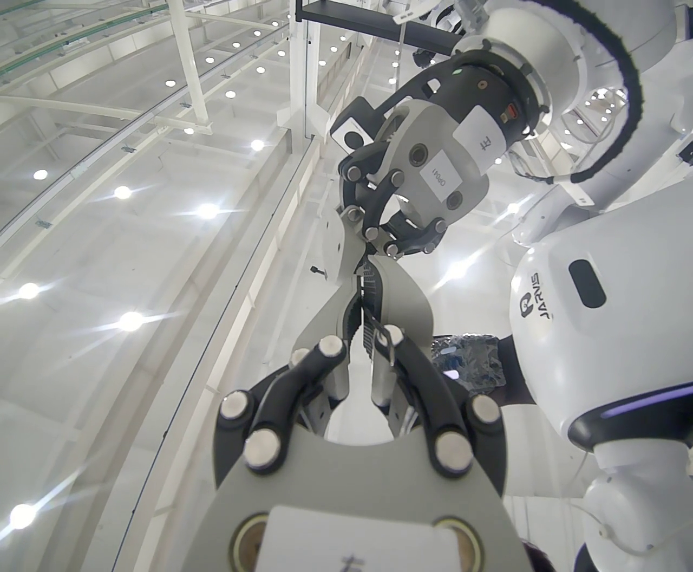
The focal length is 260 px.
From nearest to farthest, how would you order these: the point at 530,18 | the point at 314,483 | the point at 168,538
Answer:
the point at 314,483 → the point at 530,18 → the point at 168,538

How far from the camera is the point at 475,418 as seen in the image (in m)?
0.07

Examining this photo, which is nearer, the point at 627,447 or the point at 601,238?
the point at 627,447

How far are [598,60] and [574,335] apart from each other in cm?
26.8

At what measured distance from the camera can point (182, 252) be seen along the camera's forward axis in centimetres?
344.8

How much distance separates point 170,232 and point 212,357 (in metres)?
1.84

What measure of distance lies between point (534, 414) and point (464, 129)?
4090 mm

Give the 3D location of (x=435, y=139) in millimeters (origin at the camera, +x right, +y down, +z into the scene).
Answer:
(46, -74, 142)

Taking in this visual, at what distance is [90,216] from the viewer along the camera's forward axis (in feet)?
10.77

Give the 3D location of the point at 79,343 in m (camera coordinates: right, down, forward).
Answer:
(-3.539, 0.910, 3.021)

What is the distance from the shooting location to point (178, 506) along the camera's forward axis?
9.065 ft

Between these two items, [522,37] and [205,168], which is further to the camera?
[205,168]

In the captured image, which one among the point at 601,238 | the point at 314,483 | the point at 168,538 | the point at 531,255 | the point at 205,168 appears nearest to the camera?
the point at 314,483

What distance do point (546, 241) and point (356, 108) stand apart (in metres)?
0.35

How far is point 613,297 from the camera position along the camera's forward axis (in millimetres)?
267

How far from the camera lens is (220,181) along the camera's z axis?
154.59 inches

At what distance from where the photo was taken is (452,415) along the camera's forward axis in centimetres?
6.7

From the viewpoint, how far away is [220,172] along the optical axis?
3986 mm

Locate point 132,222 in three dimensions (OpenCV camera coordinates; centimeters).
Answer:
(-309.6, -71.5, 343.2)

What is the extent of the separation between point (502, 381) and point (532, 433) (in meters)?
3.65

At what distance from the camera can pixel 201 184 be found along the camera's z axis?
3.85 m

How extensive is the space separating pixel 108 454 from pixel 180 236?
2.92 metres

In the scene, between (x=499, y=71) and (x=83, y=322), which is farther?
(x=83, y=322)
